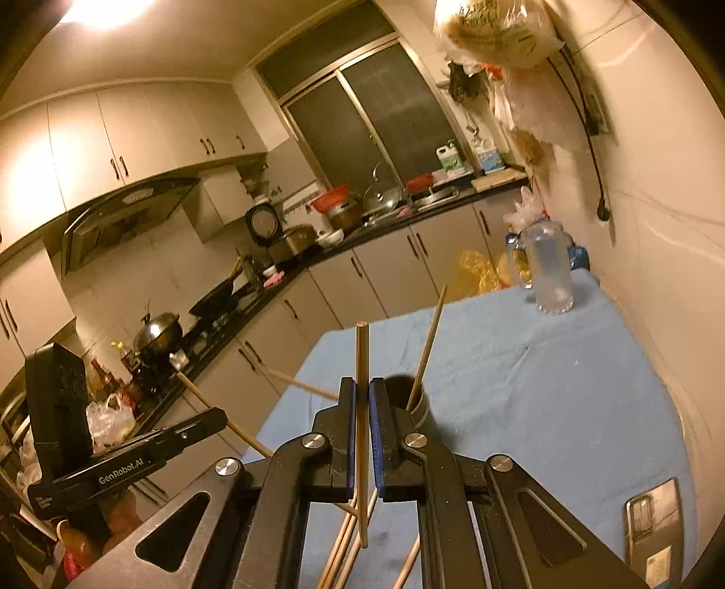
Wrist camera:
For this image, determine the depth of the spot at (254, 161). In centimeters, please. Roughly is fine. Its depth is about 188 centimeters.
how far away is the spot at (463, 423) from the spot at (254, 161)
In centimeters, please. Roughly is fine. Approximately 227 centimeters.
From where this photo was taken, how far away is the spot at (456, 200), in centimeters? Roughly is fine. It's 127 centimeters away.
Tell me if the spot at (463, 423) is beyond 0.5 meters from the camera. no
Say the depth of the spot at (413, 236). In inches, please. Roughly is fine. About 57 inches.
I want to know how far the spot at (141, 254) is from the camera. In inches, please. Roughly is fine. Maybe 49 inches.
